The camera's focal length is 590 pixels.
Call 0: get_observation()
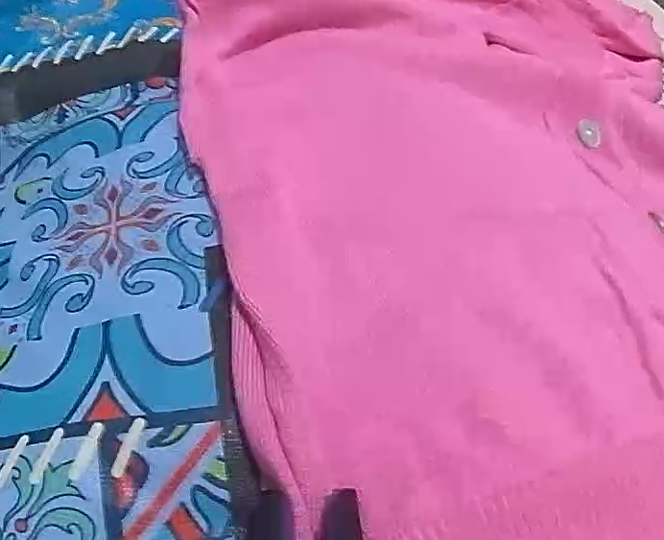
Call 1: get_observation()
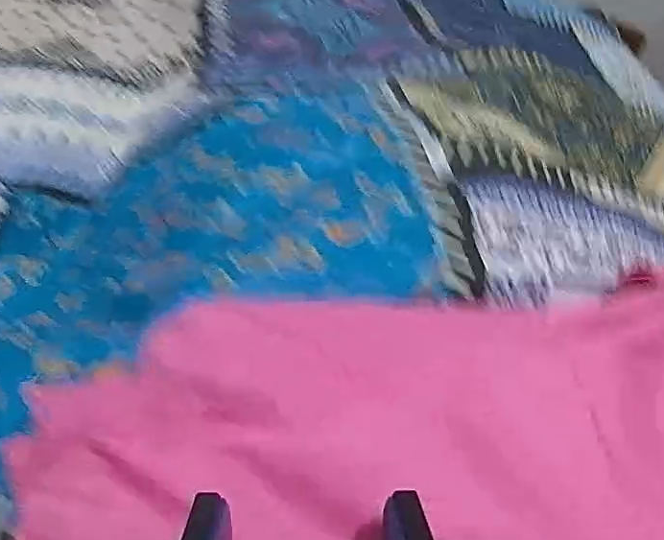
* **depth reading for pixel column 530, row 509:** 0.135 m
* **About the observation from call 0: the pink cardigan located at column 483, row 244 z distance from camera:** 0.179 m
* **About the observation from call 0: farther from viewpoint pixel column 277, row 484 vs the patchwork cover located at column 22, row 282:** The patchwork cover located at column 22, row 282
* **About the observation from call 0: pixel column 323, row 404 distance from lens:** 0.134 m
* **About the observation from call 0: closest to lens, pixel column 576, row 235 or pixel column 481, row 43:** Pixel column 576, row 235
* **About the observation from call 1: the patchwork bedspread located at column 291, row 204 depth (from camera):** 0.244 m
